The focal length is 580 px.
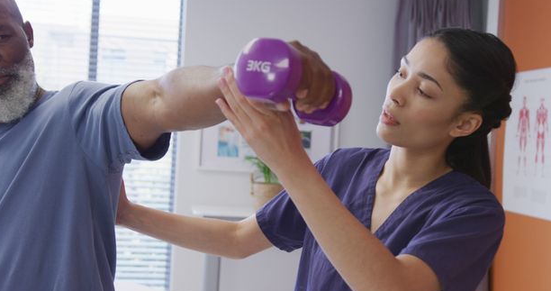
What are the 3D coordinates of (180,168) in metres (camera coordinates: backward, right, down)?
(-3.68, -0.60, 0.15)

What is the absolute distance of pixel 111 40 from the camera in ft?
12.6

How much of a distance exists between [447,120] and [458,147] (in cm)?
13

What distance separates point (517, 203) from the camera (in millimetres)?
3033

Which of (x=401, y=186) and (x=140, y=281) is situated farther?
(x=140, y=281)

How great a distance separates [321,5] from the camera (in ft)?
12.4

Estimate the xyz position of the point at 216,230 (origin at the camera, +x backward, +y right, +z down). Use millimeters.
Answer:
(-1465, -148, 212)

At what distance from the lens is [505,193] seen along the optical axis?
3143 mm

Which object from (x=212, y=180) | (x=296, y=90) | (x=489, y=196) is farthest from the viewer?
(x=212, y=180)

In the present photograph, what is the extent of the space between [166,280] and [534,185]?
240cm

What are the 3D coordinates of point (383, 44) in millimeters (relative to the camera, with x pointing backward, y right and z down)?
(-3864, 712, -667)

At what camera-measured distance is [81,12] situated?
3798 mm

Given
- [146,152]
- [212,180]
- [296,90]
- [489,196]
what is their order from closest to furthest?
1. [296,90]
2. [146,152]
3. [489,196]
4. [212,180]

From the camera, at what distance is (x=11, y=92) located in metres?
0.94

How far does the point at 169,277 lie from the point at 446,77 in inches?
121

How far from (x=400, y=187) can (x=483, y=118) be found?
24 centimetres

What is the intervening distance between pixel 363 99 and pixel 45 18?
6.98 feet

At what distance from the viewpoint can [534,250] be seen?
2.89 metres

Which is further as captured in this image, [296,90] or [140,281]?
[140,281]

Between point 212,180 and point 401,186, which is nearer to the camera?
point 401,186

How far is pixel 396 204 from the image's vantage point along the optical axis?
1.33m

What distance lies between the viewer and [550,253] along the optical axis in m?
2.75

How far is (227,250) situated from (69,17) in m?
2.83
